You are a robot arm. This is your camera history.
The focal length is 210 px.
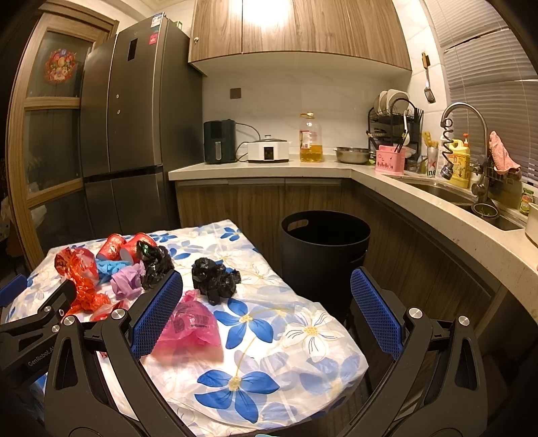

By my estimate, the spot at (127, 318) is 6.1 centimeters from the camera.
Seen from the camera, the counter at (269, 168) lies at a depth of 97.9 centimeters.
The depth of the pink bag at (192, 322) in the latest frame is 21.4 centimeters.
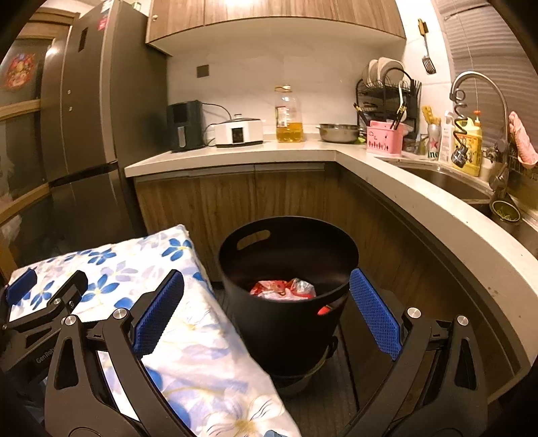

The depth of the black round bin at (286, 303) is 21.1 centimeters.
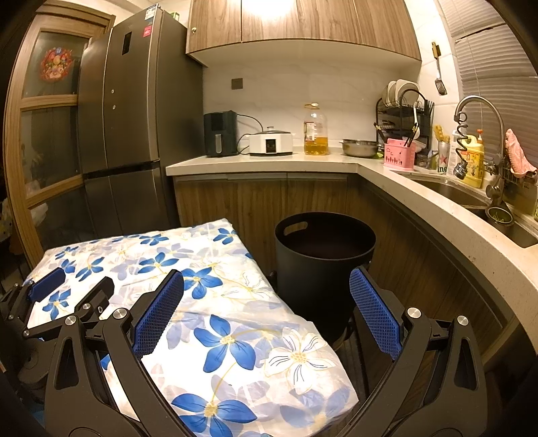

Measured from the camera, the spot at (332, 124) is 130.7 centimeters away.
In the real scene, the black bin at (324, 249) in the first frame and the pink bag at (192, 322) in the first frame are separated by 26.7 centimeters, point to point.
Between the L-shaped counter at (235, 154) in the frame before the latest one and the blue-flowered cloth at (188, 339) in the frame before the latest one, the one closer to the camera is the blue-flowered cloth.
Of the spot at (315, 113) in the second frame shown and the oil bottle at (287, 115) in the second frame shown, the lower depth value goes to the oil bottle at (287, 115) in the second frame shown.
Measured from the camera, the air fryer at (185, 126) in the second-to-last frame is 101.5 centimeters away.
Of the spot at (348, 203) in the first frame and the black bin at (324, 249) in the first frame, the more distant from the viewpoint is the spot at (348, 203) in the first frame.
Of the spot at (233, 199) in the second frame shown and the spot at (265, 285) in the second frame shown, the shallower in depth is the spot at (265, 285) in the second frame shown.
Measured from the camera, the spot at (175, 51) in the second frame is 95.2 centimeters away.
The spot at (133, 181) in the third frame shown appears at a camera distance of 89.8 centimeters.
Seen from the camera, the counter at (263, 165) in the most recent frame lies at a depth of 92.8 centimeters.
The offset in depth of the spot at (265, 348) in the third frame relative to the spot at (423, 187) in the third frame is -20.4 centimeters.
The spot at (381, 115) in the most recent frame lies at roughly 119.8 centimeters from the camera.
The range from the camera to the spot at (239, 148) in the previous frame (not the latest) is 90.9 centimeters.
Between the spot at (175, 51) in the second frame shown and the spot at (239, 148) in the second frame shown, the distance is 93.2 centimeters.
